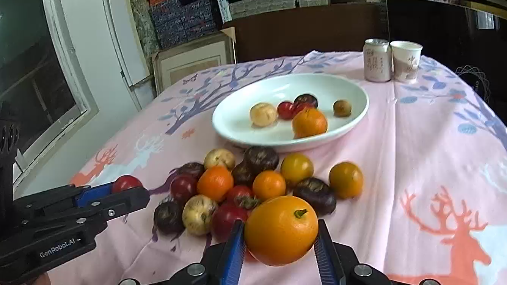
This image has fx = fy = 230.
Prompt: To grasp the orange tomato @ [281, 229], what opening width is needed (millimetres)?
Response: 37mm

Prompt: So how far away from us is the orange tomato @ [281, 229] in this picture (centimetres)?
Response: 10.2cm

